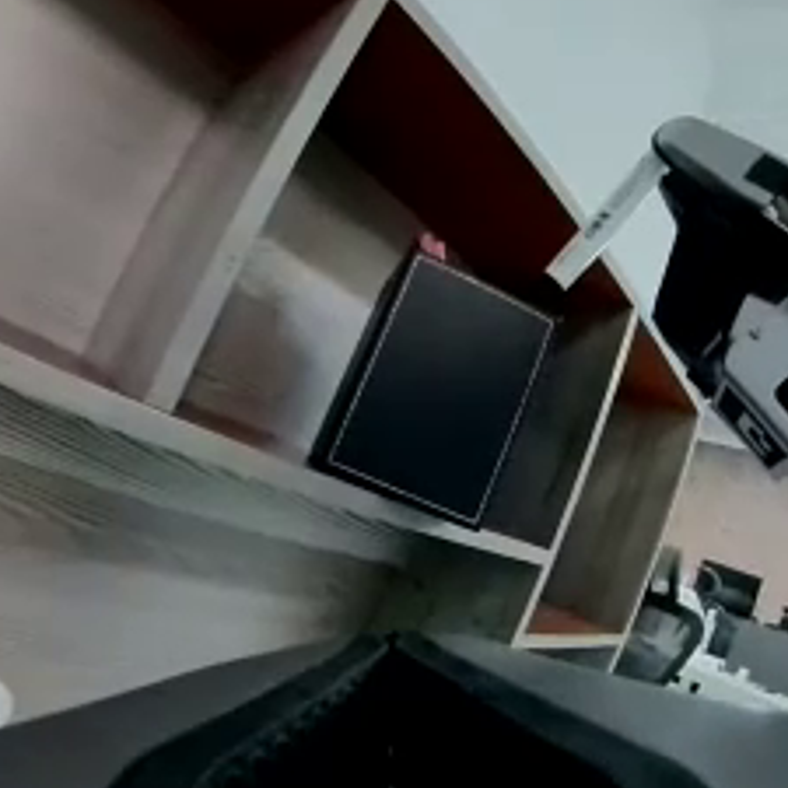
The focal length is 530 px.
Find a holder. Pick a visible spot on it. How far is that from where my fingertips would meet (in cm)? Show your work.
Where the fingertips would meet: at (419, 624), depth ≈ 11.0 cm
Holder: at (443, 390), depth ≈ 25.2 cm
Ahead = object depth − fingertip depth = 25.2 − 11.0 = 14.2 cm
Right of the fingertips ≈ 2.1 cm
Down from the fingertips ≈ -4.9 cm
Distance = √(ahead² + right² + down²) = √(14.2² + 2.1² + (-4.9)²) = 15.2 cm
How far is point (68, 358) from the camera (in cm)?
25.5
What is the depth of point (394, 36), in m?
0.233
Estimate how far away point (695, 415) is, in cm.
56.4
